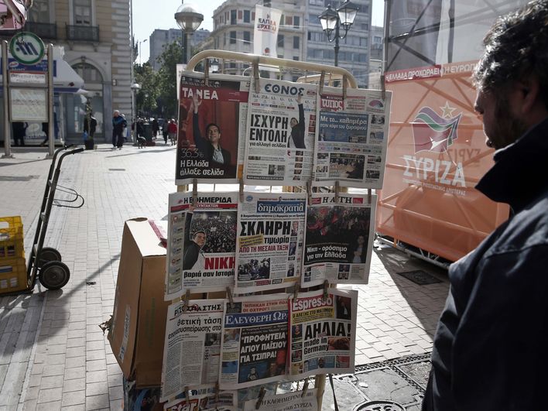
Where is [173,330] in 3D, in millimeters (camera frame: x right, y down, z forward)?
(-513, 638, 2582)

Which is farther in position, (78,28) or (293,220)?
(78,28)

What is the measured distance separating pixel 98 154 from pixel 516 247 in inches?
929

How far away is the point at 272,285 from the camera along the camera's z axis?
9.20 ft

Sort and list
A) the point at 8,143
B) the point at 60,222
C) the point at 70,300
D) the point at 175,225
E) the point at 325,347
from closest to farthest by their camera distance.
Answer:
the point at 175,225, the point at 325,347, the point at 70,300, the point at 60,222, the point at 8,143

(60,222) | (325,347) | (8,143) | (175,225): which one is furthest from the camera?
(8,143)

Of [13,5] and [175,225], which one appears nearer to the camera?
[175,225]

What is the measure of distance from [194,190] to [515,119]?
5.18ft

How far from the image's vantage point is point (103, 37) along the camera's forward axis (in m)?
33.8

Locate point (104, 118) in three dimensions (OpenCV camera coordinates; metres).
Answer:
(-11.02, -5.67, 32.72)

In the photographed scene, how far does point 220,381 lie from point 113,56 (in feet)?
114

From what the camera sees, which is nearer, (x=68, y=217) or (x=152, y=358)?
(x=152, y=358)

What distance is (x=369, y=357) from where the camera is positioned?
4.22m

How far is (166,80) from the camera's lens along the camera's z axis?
5643 centimetres

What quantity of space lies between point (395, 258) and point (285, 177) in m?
5.10

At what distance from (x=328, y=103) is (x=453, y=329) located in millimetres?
1730

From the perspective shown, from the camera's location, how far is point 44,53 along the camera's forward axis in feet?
55.5

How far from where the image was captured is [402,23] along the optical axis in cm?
774

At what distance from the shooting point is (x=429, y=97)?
6.65 meters

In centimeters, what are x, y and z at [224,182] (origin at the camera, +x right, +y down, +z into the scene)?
(-26, -12, 258)

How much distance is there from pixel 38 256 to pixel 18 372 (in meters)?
1.80

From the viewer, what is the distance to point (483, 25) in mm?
6250

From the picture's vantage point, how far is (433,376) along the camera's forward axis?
1.52 m
